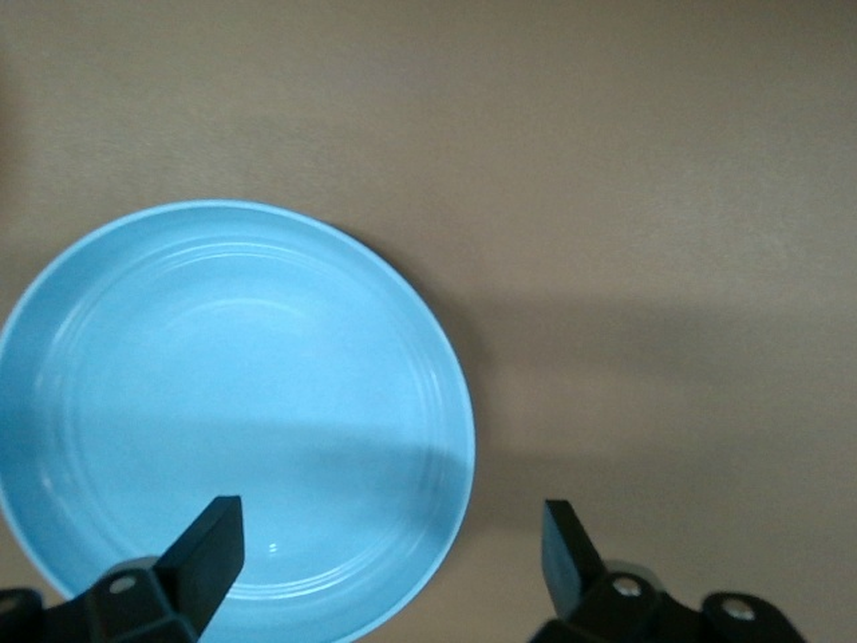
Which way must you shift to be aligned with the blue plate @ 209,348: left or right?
For the blue plate @ 209,348, it's left.
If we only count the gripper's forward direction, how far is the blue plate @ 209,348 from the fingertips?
7 cm more.
